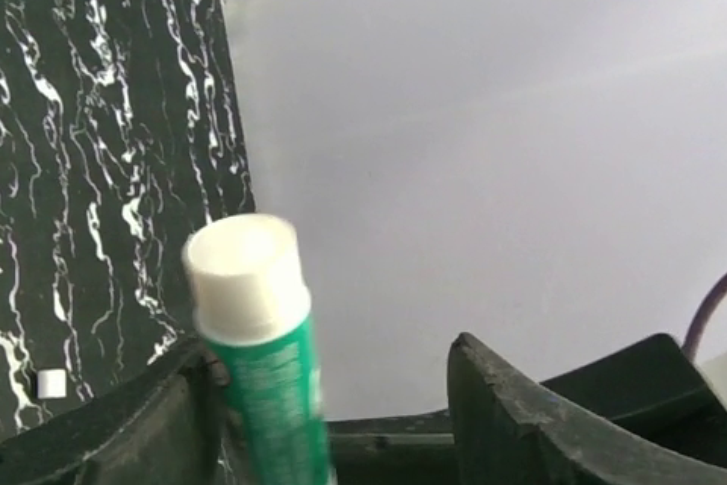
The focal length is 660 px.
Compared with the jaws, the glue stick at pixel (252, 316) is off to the left.
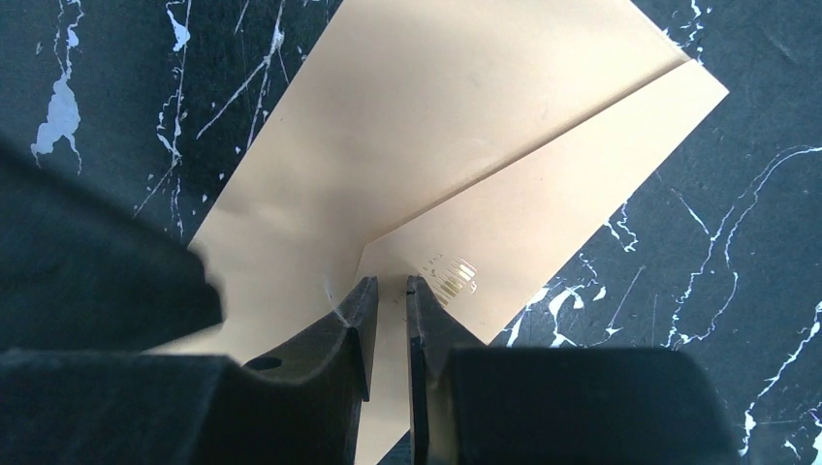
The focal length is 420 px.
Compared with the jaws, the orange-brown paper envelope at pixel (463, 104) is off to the right.
